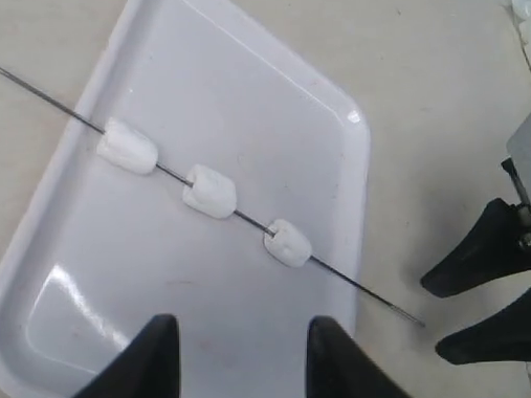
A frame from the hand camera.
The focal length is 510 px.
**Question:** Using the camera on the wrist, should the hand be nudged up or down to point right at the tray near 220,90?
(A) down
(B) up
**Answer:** B

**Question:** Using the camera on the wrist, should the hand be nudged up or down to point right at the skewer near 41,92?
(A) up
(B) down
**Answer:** A

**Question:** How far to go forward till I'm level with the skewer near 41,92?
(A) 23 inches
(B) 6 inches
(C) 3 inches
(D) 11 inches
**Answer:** B

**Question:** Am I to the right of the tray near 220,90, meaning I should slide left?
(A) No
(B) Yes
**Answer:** B

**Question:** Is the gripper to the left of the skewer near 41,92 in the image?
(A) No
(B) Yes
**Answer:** A

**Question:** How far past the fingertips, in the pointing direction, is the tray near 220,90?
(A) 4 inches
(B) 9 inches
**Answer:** B

